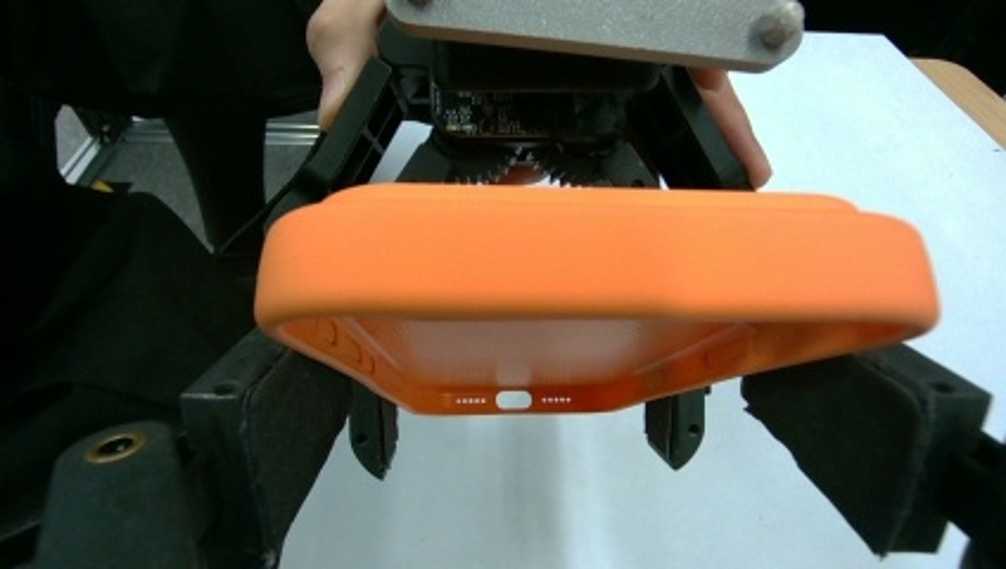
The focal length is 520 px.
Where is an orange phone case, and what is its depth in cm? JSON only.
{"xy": [497, 299], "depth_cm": 4.5}
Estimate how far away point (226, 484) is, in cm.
6.7
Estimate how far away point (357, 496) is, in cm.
21.4
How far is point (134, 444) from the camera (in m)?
0.06
